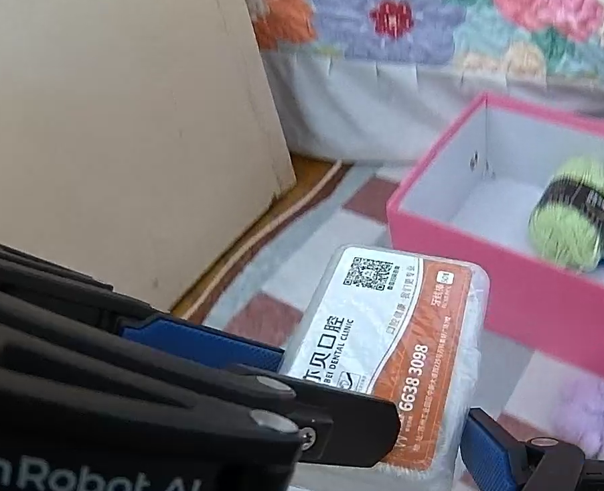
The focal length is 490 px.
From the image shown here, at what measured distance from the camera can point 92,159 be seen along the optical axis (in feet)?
1.281

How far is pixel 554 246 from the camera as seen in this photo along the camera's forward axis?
39.5 cm

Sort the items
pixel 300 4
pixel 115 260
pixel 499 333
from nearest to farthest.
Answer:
pixel 499 333
pixel 115 260
pixel 300 4

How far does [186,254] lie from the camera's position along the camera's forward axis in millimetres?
505

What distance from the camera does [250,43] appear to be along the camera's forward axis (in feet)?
1.572

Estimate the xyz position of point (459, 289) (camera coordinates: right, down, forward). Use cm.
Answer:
(4.5, 1.2, 13.8)

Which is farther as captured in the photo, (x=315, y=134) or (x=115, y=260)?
(x=315, y=134)

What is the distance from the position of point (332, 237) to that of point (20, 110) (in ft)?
1.082

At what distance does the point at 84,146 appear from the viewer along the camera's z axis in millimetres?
380

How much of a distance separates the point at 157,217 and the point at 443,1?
0.365 metres

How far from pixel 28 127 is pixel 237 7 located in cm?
22.9

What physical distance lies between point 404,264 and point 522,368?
0.278 meters

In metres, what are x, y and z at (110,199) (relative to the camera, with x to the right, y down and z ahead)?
(-0.169, -0.043, 0.416)

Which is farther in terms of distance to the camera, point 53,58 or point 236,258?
point 236,258

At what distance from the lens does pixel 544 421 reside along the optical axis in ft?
1.080

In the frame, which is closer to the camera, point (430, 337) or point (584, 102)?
point (430, 337)

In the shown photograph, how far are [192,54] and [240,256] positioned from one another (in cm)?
21.9

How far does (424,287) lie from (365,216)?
39.7 centimetres

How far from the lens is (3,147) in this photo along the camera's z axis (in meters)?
0.324

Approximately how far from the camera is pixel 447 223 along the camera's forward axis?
492mm

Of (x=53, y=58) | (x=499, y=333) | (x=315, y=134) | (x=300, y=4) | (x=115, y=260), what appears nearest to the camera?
(x=53, y=58)

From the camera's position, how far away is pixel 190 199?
1.602 feet

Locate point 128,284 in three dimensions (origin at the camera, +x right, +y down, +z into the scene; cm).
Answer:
(-16.6, 3.4, 45.6)
